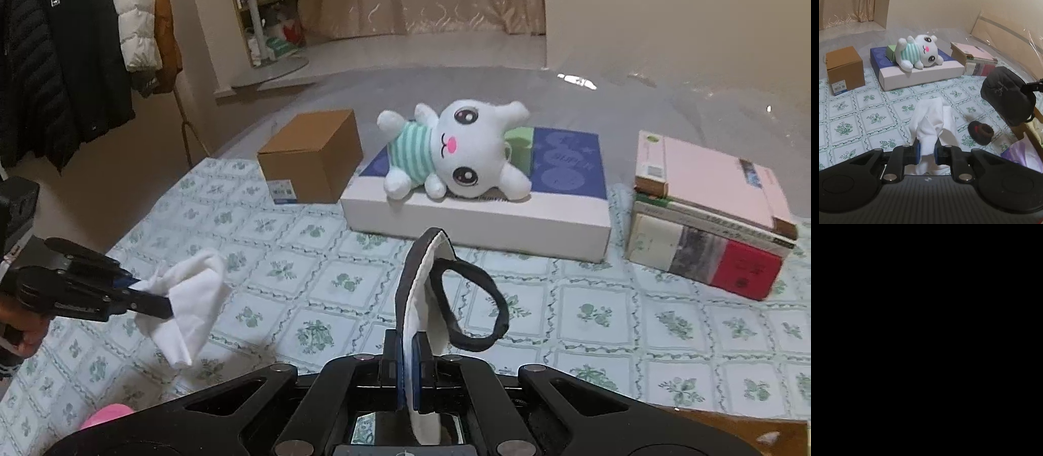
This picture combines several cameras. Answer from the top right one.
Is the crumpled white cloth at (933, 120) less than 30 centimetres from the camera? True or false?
True
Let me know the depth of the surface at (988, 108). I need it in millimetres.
It's about 464 millimetres away.
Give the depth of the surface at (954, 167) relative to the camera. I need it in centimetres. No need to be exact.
The surface at (954, 167) sits about 7 centimetres away.
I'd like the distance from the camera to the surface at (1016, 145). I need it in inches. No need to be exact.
The depth is 11 inches.
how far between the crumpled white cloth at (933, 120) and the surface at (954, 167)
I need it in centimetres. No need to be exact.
It comes to 8 centimetres.
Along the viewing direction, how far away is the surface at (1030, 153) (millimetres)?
I'd say 259 millimetres.
